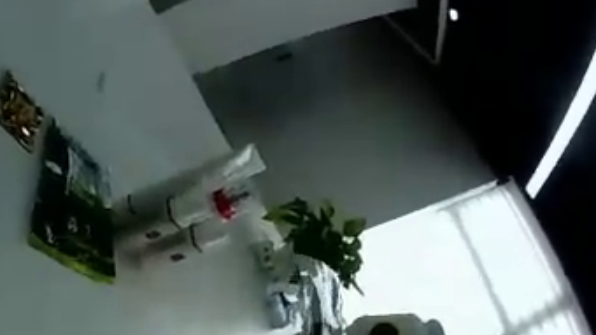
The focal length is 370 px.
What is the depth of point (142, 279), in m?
0.41
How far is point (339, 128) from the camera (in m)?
3.10
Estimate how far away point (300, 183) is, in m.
2.93
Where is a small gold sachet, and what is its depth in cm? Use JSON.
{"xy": [14, 109], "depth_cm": 25.0}
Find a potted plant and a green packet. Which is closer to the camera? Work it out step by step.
Potted plant: pixel (318, 235), depth ≈ 118.5 cm
Green packet: pixel (70, 211), depth ≈ 30.3 cm
Compare the depths: 30.3 < 118.5
Closer: green packet
